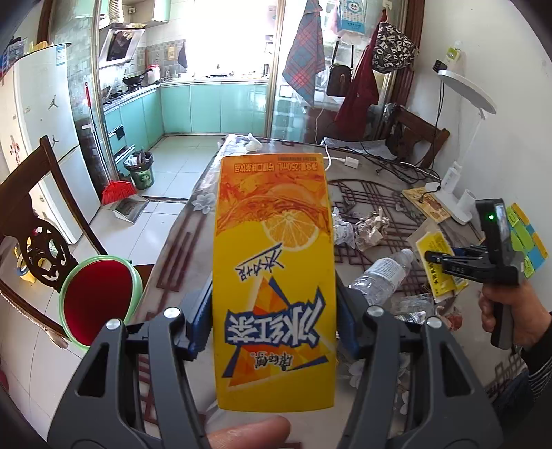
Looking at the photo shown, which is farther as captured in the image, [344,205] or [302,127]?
[302,127]

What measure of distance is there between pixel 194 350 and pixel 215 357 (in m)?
0.019

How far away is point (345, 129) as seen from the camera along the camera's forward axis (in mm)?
1075

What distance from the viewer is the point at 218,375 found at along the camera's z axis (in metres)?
0.073

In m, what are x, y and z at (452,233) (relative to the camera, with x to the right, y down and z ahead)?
(0.516, 0.050, 0.457)

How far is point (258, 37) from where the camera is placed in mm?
2071

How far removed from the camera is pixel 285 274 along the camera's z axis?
0.292ft

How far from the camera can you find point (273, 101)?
108.4cm

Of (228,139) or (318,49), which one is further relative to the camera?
(318,49)

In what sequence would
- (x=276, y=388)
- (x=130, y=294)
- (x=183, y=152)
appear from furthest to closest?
(x=183, y=152), (x=130, y=294), (x=276, y=388)

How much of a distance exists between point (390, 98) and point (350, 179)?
0.853m

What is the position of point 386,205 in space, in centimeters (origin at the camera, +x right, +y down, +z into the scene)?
(29.6, -3.0, 51.0)

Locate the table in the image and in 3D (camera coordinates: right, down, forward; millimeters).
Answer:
(179, 249), at (-168, 57, 347)

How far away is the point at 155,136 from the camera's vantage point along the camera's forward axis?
2293 millimetres

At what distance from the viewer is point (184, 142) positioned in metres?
2.410

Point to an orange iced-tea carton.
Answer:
(274, 276)

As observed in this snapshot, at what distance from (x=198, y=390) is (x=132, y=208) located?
1654 millimetres

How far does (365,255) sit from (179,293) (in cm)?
33.4

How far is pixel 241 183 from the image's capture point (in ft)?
0.344
